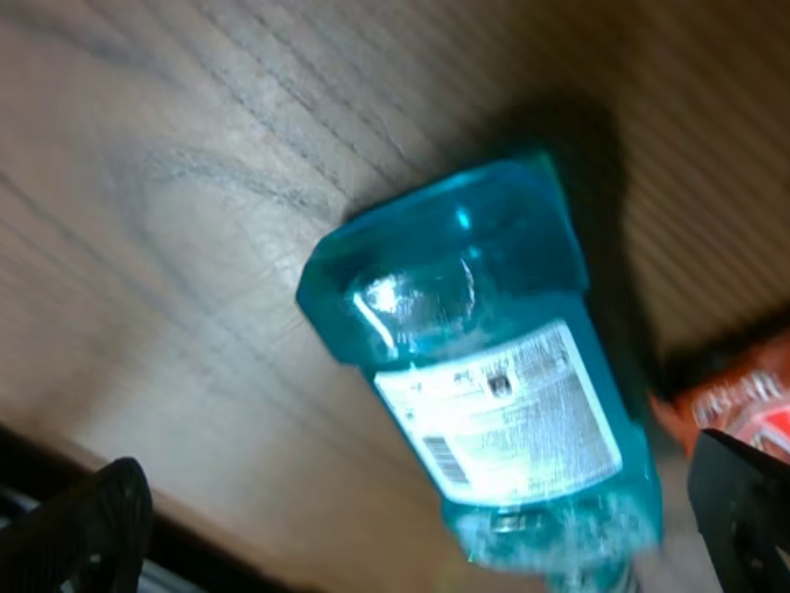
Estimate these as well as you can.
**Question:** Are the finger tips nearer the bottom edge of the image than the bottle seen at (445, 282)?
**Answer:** yes

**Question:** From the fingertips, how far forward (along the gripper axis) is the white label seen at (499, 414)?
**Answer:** 4.4 centimetres

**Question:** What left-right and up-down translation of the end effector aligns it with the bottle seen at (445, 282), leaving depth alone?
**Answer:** right by 1.0 centimetres / up by 2.2 centimetres

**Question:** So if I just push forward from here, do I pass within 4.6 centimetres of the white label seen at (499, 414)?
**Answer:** yes

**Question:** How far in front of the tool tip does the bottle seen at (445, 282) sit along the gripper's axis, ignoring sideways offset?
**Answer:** 4.3 centimetres

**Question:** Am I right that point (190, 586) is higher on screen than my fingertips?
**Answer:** no

